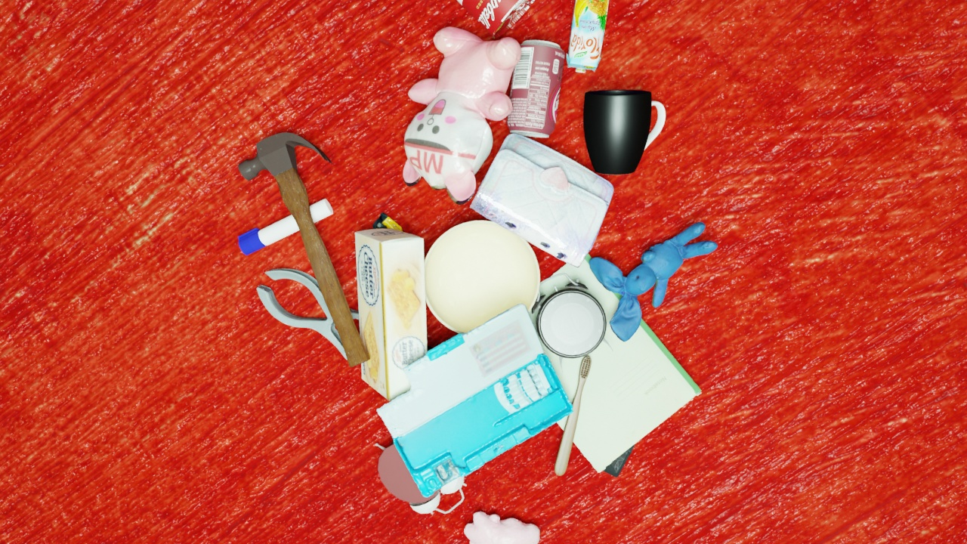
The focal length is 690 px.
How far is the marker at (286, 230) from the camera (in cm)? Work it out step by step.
Edge pixels: (239, 248), (331, 205)
True span across the line of sight: about 13.8 cm
Span in pixels = sqrt((331 - 239)^2 + (248 - 205)^2) = 102 px
Distance from the camera = focal length * true span / span in pixels = 690 * 13.8 / 102 = 93.4 cm
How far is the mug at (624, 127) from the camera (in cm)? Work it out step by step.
Edge pixels: (624, 90), (624, 174)
True span across the line of sight: about 10.9 cm
Span in pixels = 174 - 90 = 84 px
Distance from the camera = focal length * true span / span in pixels = 690 * 10.9 / 84 = 89.5 cm
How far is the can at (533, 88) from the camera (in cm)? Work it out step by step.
Edge pixels: (543, 40), (528, 136)
True span across the line of sight: about 12.5 cm
Span in pixels = sqrt((543 - 528)^2 + (136 - 40)^2) = 97 px
Distance from the camera = focal length * true span / span in pixels = 690 * 12.5 / 97 = 88.9 cm
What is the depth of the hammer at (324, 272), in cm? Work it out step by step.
Edge pixels: (253, 158), (367, 360)
True span across the line of sight: about 30.5 cm
Span in pixels = sqrt((367 - 253)^2 + (360 - 158)^2) = 232 px
Distance from the camera = focal length * true span / span in pixels = 690 * 30.5 / 232 = 90.7 cm
